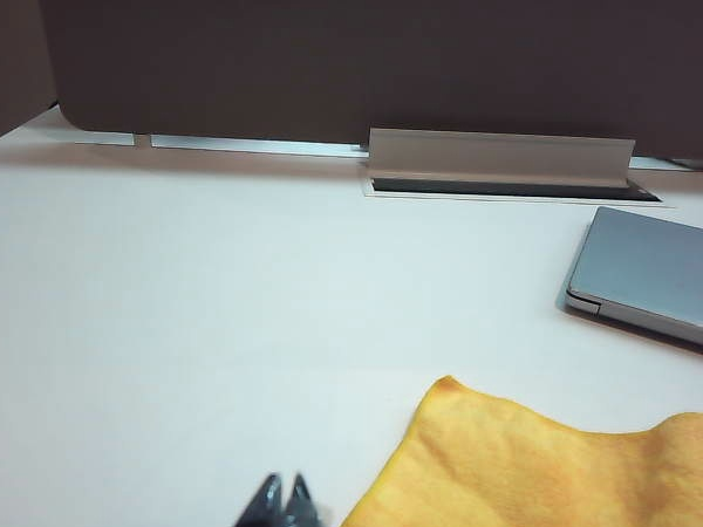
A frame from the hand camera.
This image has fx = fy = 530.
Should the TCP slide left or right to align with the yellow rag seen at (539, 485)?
right
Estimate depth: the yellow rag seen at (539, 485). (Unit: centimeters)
26.6
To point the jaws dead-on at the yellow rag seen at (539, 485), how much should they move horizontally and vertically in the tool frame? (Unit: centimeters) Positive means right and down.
[10.8, 13.8]
